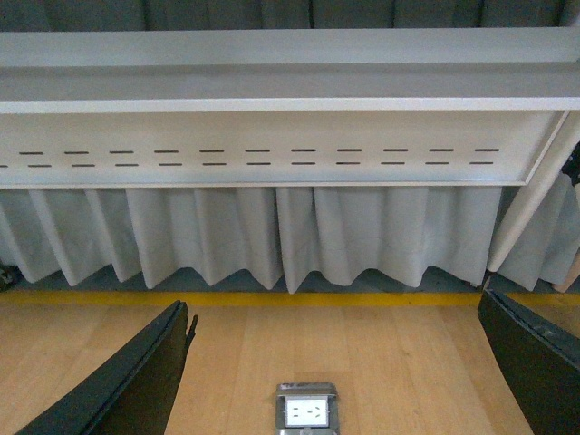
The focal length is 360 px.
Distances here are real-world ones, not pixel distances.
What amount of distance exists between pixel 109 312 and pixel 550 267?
1101 mm

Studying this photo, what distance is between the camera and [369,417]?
0.666 m

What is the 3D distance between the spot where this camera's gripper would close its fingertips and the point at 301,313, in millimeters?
806

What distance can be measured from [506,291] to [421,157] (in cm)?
45.2

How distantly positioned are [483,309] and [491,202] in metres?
0.771

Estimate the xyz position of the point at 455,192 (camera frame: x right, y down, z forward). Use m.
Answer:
(0.372, -0.066, 0.812)

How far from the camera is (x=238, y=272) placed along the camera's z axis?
100.3 centimetres

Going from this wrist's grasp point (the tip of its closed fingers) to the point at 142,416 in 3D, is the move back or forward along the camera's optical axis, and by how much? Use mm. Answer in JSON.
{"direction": "back", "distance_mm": 25}

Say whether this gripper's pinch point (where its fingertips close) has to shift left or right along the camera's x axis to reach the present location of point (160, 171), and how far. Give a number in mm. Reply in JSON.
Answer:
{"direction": "left", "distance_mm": 281}

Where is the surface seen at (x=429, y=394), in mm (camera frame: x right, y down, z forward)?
(272, 339, 703)

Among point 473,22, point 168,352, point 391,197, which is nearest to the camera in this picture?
point 168,352

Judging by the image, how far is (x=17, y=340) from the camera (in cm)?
83.0

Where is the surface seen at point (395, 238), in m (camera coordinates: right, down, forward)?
(0.249, 0.040, 0.857)

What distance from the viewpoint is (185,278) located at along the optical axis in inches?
39.51

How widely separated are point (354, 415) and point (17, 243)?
0.872 m

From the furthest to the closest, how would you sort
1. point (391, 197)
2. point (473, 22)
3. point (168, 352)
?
point (391, 197), point (473, 22), point (168, 352)

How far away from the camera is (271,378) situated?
73.7 centimetres

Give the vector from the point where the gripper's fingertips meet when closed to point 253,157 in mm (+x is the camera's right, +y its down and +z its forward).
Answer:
(-83, -154, 634)

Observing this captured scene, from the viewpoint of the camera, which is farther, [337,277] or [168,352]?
[337,277]

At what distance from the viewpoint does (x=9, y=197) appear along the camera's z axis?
844mm

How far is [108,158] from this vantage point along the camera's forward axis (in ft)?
2.425

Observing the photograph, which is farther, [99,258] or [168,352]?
[99,258]

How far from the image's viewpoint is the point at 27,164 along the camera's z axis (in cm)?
75.3

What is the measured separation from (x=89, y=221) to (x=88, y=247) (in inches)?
2.88

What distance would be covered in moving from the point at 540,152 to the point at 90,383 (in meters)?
0.814

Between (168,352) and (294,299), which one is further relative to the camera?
(294,299)

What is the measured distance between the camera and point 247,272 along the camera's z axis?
1.005 metres
